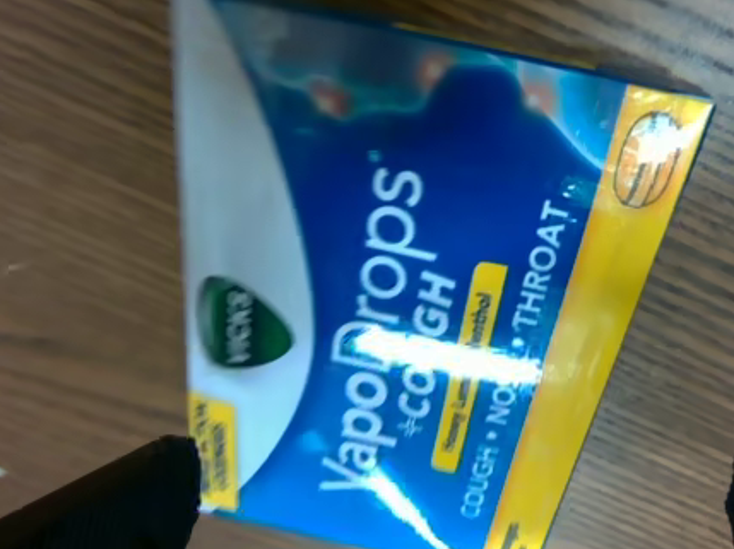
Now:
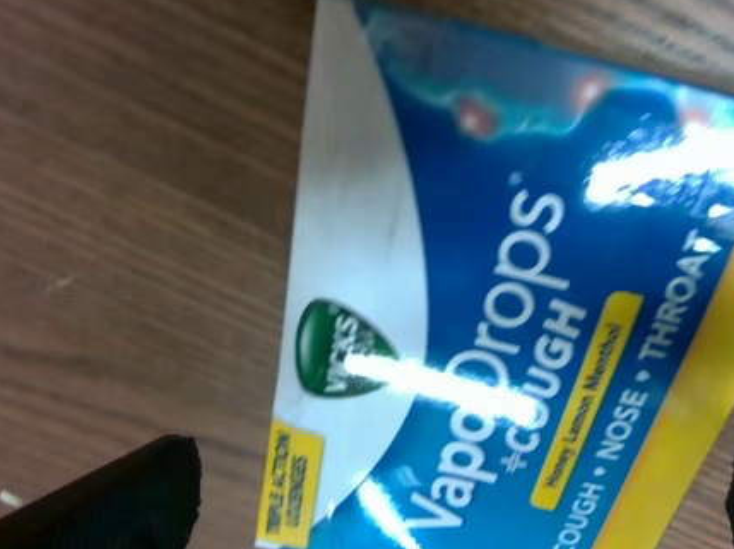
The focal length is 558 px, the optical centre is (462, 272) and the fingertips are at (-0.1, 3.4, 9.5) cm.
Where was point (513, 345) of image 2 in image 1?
[393, 315]
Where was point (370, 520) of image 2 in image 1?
[288, 483]
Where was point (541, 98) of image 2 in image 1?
[388, 78]
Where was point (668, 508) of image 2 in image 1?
[563, 471]
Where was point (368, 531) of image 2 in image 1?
[288, 492]
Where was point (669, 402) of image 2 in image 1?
[548, 368]
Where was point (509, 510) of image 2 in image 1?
[413, 472]
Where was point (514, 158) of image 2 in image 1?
[370, 136]
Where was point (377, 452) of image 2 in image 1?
[284, 418]
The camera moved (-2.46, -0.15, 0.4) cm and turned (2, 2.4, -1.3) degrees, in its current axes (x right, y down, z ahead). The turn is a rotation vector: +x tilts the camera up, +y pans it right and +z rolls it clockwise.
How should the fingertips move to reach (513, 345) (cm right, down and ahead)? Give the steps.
Same point in image 1: (393, 315)
Lens distortion: small
With the camera's turn undone = (393, 315) rotated by (-2, -2.4, 1.3) degrees = (368, 333)
Shift in x = 368 - 513 = -145 px
Pixels from centre = 368 - 462 = -94 px
Depth = (focal length · move right - pixels from centre · move ahead) / shift = (558 · (-2.46) - (-94) · 0.4) / (-145) = (-1372.68 - (-37.6)) / (-145) = -1335.08 / (-145) = 9.2 cm
Right of the camera = (x - centre x) · depth / focal length = (513 - 462) · 9.2 / 558 = 0.8 cm
Down from the camera = (y - centre y) · depth / focal length = (345 - 272) · 9.2 / 558 = 1.2 cm
From the fingertips = (right, down, depth) - fingertips = (0.8, 1.2, 9.2) - (-0.1, 3.4, 9.5) = (0.9, -2.2, -0.3) cm
Between the fingers? no
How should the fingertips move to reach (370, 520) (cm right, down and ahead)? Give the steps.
Same point in image 1: (288, 483)
Lens distortion: small
With the camera's turn undone = (288, 483) rotated by (-2, -2.4, 1.3) degrees = (254, 504)
Shift in x = 254 - 370 = -116 px
Pixels from centre = 254 - 462 = -208 px
Depth = (focal length · move right - pixels from centre · move ahead) / shift = (558 · (-2.46) - (-208) · 0.4) / (-116) = (-1372.68 - (-83.2)) / (-116) = -1289.48 / (-116) = 11.1 cm
Right of the camera = (x - centre x) · depth / focal length = (370 - 462) · 11.1 / 558 = -1.8 cm
Down from the camera = (y - centre y) · depth / focal length = (520 - 272) · 11.1 / 558 = 4.9 cm
From the fingertips = (right, down, depth) - fingertips = (-1.8, 4.9, 11.1) - (-0.1, 3.4, 9.5) = (-1.7, 1.5, 1.6) cm
Between the fingers? no
